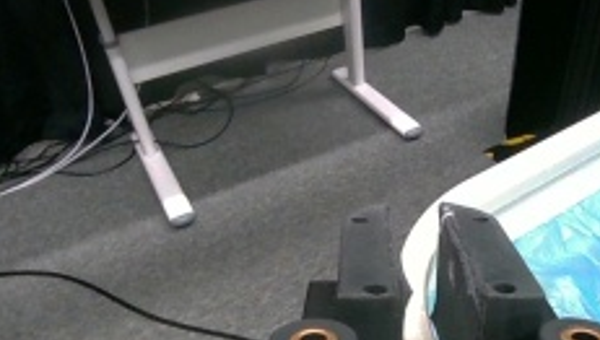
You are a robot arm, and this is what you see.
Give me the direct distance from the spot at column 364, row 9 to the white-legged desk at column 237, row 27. It comes to 23.6 in.
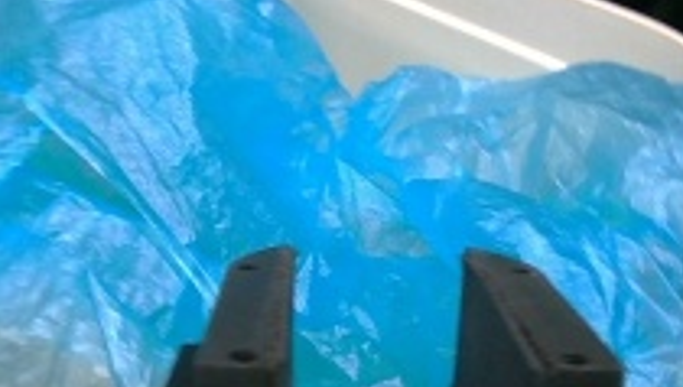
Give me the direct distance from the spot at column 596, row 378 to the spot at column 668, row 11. It comes to 83.3 in.
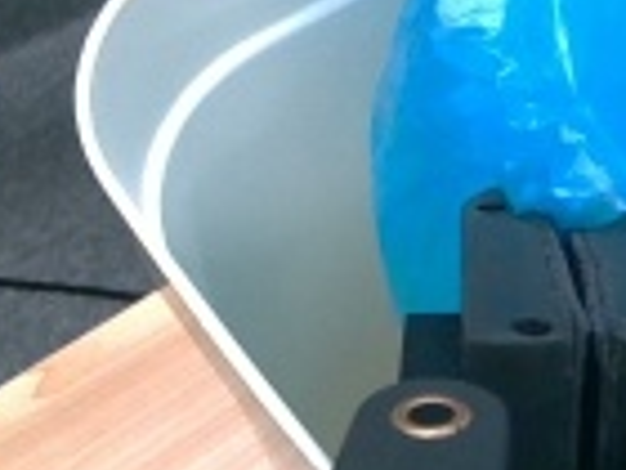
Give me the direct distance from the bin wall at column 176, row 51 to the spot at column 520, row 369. It comes to 3.1 in.
